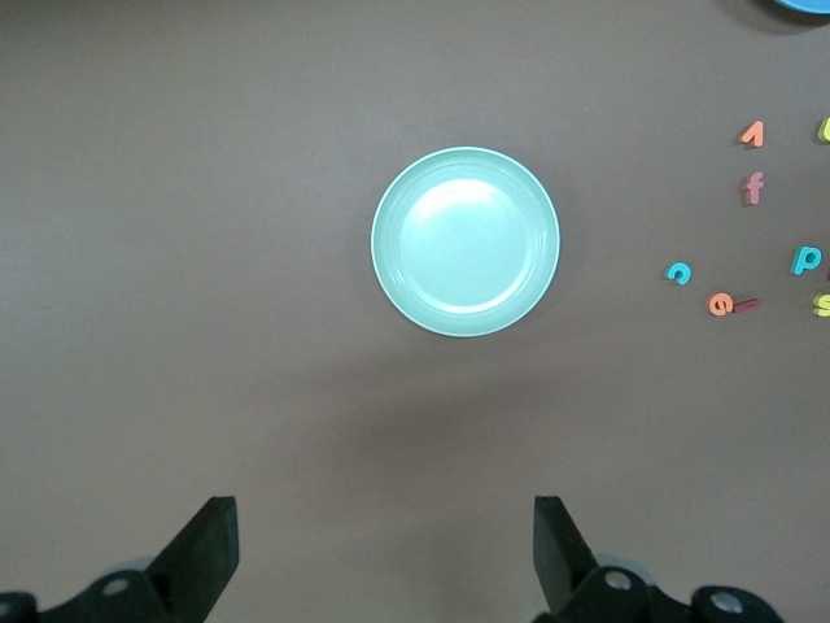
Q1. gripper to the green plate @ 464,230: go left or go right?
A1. right

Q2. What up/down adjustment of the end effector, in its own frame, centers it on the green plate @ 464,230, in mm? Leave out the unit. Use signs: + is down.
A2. -122

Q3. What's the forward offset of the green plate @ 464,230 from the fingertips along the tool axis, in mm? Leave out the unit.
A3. 390

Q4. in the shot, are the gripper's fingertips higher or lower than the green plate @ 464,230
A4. lower

